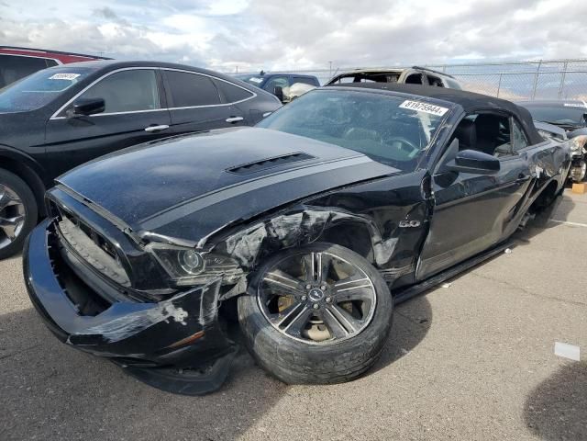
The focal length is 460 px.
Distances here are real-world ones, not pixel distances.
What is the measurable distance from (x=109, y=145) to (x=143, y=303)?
256cm

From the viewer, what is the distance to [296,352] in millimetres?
2162

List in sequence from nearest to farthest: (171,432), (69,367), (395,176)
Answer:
(171,432) < (69,367) < (395,176)

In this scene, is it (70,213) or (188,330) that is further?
(70,213)

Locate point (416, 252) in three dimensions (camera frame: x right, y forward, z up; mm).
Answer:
(812, 3027, -208)

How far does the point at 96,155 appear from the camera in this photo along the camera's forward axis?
13.5 ft

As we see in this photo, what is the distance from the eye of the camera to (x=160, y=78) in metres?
4.67

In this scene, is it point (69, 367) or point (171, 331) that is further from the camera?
point (69, 367)

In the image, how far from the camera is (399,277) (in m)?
3.00

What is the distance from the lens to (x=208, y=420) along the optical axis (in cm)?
208

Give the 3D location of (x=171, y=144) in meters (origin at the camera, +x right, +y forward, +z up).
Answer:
(-0.81, 3.06, 0.50)

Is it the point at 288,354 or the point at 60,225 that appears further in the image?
the point at 60,225

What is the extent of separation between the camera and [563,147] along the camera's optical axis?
498 cm

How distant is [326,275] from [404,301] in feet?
3.31

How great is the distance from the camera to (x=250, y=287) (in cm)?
228

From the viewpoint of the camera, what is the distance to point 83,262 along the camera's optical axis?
243 cm

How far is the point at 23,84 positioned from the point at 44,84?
1.09 ft

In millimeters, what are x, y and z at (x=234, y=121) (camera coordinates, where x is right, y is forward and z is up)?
(-655, 5094, 1092)

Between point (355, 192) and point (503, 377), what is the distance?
1.31 m

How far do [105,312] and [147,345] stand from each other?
0.82 ft

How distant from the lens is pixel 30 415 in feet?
6.70

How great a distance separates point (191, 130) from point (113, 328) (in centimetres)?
307

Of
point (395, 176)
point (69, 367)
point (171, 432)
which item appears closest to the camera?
point (171, 432)
